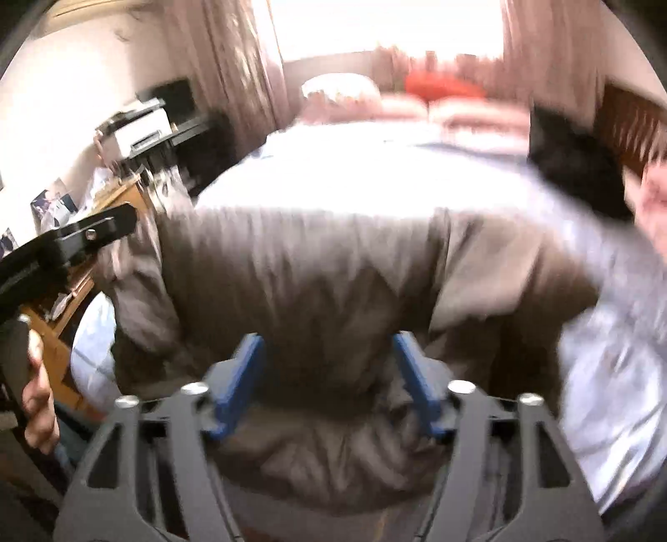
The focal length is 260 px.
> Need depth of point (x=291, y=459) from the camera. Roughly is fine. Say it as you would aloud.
Twelve centimetres.
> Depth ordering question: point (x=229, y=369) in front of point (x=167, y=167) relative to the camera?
Yes.
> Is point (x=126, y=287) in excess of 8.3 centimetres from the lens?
Yes.
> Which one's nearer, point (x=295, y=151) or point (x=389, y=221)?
Point (x=389, y=221).
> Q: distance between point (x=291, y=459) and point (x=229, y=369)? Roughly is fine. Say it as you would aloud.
Eight centimetres.
